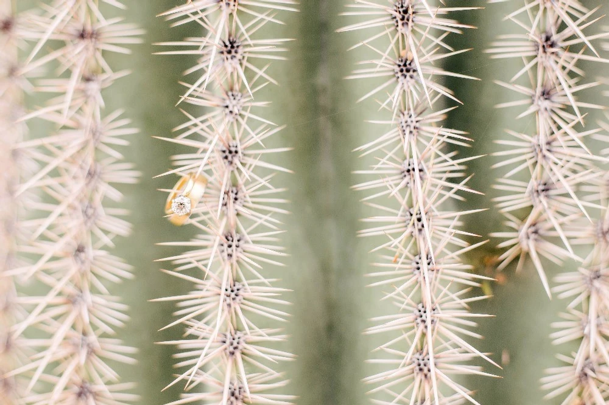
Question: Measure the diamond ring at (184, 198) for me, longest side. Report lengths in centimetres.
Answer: Around 2.0 cm long.

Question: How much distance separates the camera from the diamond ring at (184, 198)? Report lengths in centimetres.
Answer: Estimated at 22.9 cm.

